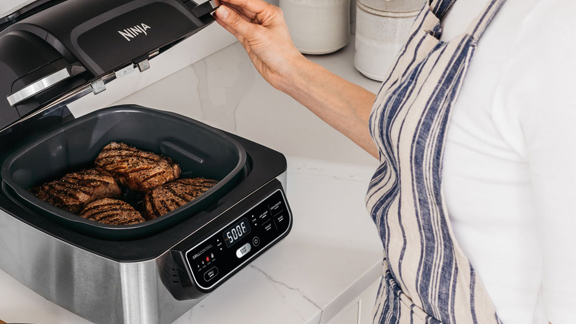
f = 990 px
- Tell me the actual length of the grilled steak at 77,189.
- About 0.10 metres
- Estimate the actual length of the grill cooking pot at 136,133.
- About 0.30 metres
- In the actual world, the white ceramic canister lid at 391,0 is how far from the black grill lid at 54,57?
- About 0.65 metres
